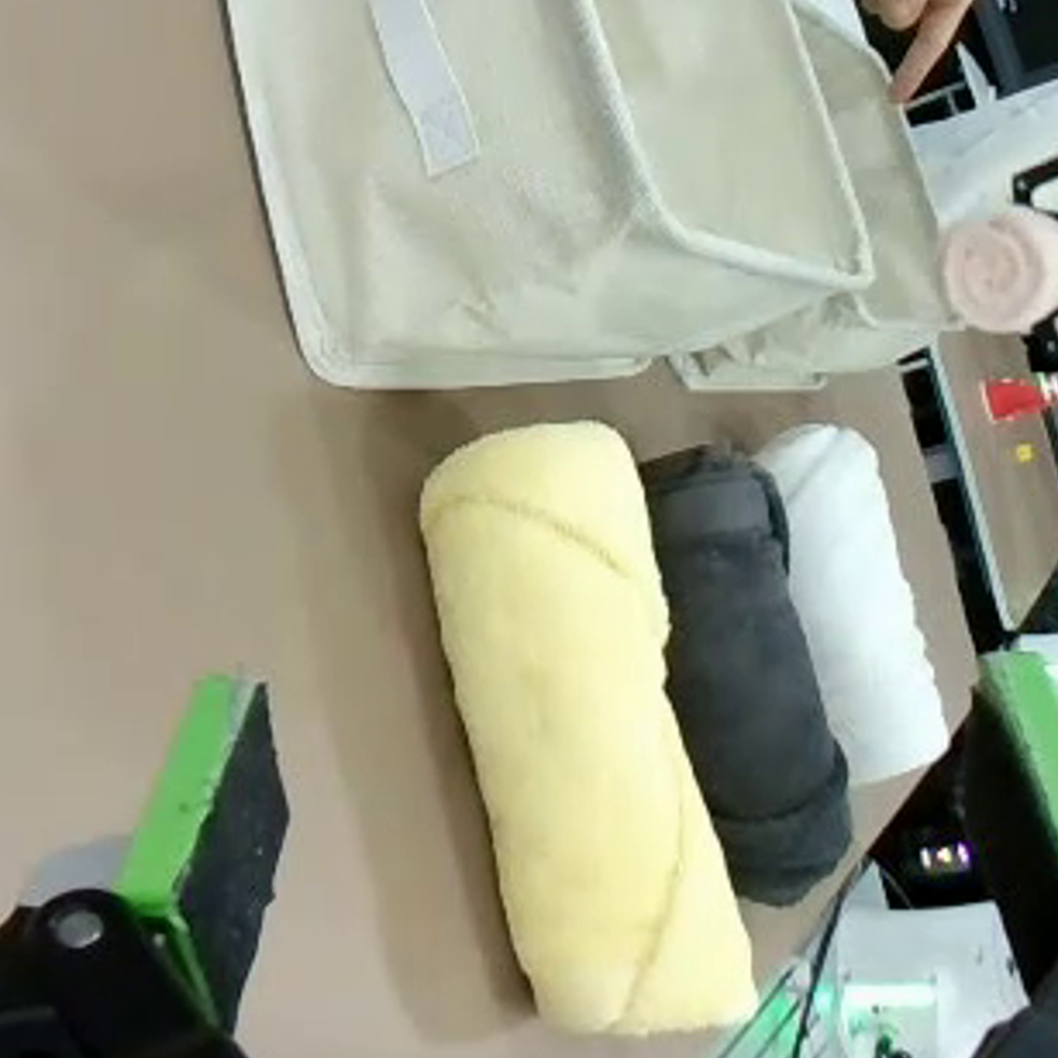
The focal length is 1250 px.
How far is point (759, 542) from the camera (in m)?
0.545
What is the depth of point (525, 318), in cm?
41.7
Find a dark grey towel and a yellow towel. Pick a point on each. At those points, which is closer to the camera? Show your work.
Dark grey towel: pixel (739, 666), depth ≈ 52.7 cm
Yellow towel: pixel (625, 925), depth ≈ 38.2 cm
Compare the depths: 38.2 < 52.7
Answer: yellow towel
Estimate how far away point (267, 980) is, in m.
0.312
